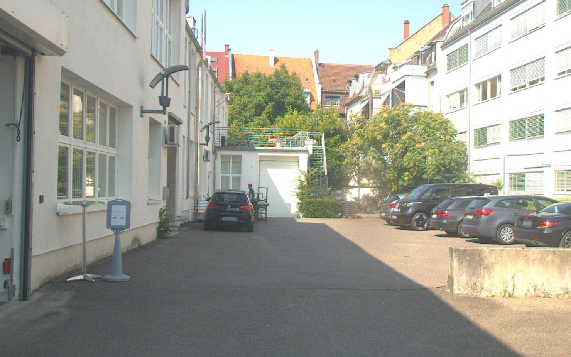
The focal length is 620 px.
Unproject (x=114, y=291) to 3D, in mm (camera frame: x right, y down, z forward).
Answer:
(-2354, 1478, 8587)

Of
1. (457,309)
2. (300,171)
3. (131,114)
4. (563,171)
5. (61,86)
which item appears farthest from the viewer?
(300,171)

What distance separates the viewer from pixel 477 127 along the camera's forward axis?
4327 cm

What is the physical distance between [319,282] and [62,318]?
4.05 m

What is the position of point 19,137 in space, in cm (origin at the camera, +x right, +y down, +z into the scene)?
(-352, -52, 829)

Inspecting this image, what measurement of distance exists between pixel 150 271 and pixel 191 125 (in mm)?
17777

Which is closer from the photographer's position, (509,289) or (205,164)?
(509,289)

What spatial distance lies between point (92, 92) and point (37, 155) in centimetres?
372

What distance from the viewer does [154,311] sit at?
7489mm

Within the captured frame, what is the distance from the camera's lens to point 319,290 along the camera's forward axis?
8.89 metres

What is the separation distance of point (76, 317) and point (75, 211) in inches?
128

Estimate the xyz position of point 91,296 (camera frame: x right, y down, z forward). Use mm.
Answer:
(-2619, 1516, 8461)

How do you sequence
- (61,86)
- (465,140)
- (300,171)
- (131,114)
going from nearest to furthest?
(61,86) < (131,114) < (300,171) < (465,140)

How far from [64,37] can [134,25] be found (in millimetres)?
6019

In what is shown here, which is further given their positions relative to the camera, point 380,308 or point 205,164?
point 205,164

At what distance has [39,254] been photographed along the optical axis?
346 inches

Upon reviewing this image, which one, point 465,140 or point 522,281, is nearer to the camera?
point 522,281

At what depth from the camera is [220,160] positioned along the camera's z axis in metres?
38.2

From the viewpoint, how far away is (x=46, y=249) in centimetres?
902

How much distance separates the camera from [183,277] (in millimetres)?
10039

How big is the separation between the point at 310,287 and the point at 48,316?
3.58 meters

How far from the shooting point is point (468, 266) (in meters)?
8.87

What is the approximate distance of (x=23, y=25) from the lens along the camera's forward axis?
7249 mm
